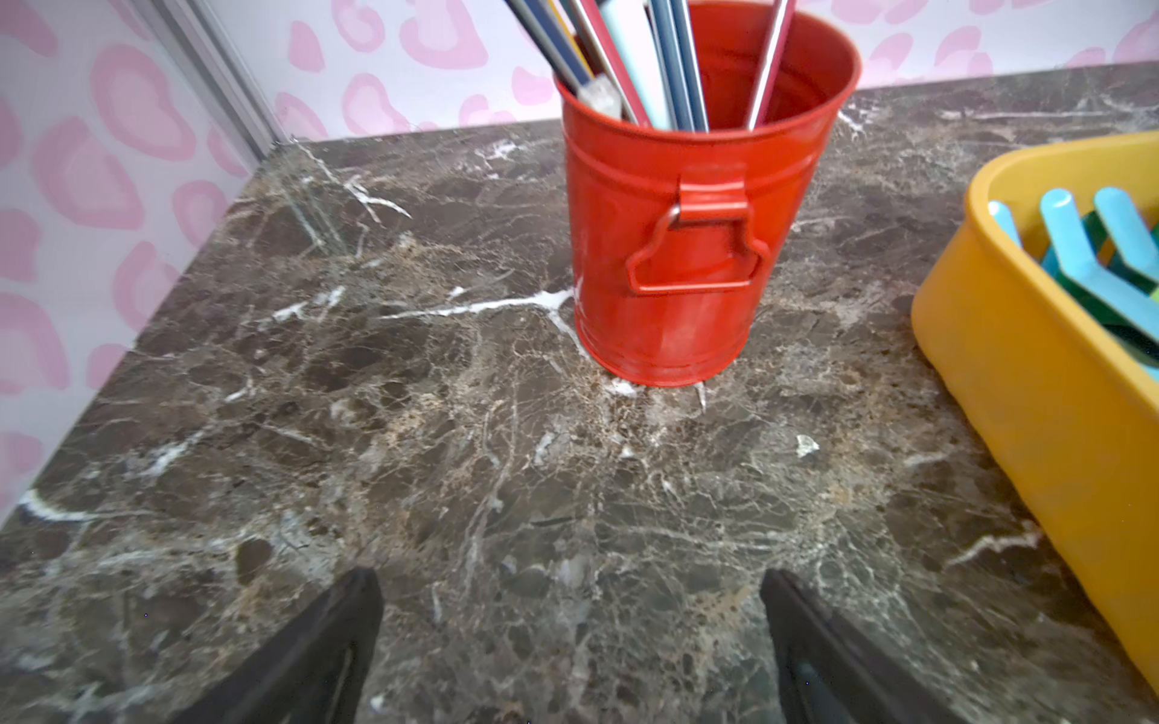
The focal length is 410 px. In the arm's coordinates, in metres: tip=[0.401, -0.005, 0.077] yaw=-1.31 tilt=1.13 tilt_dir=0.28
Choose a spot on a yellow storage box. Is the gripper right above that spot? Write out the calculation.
Yellow storage box: pixel (1032, 388)
Where the gripper would land: (578, 627)
Error right in the image ≈ 0.162 m
Error up in the image ≈ 0.060 m
Image right, in the arm's axes = (cos(yaw), sin(yaw)) = (cos(-1.31), sin(-1.31)) = (0.258, -0.966)
Image up, in the arm's axes = (-sin(yaw), cos(yaw)) = (0.966, 0.258)
Move = error right × image right + error up × image up = 0.162 × (0.258, -0.966) + 0.060 × (0.966, 0.258) = (0.100, -0.141) m
Goal = tip + move = (0.401, -0.005) + (0.100, -0.141) = (0.501, -0.146) m
Distance to move = √(0.100² + (-0.141)²) = 0.173 m
Lined up (within 0.02 m)? 0.173 ≥ 0.02, so no
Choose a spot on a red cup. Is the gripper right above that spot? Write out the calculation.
Red cup: pixel (682, 202)
Where the gripper would land: (578, 627)
Error right in the image ≈ 0.034 m
Error up in the image ≈ 0.084 m
Image right, in the arm's axes = (cos(yaw), sin(yaw)) = (cos(-1.31), sin(-1.31)) = (0.258, -0.966)
Image up, in the arm's axes = (-sin(yaw), cos(yaw)) = (0.966, 0.258)
Move = error right × image right + error up × image up = 0.034 × (0.258, -0.966) + 0.084 × (0.966, 0.258) = (0.090, -0.011) m
Goal = tip + move = (0.401, -0.005) + (0.090, -0.011) = (0.491, -0.016) m
Distance to move = √(0.090² + (-0.011)²) = 0.091 m
Lined up (within 0.02 m)? 0.091 ≥ 0.02, so no
